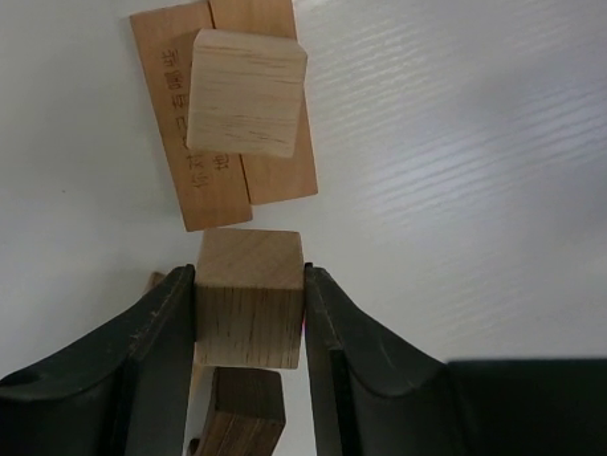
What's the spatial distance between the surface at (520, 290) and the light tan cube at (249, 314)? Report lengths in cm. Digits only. 14.6
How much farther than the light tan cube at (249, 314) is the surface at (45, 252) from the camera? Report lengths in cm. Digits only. 6.6
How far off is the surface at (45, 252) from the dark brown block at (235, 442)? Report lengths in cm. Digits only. 10.7
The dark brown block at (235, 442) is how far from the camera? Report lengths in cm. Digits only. 21.3
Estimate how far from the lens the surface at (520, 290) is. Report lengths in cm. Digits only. 23.0
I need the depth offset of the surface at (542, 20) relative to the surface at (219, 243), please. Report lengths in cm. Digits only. 3.6
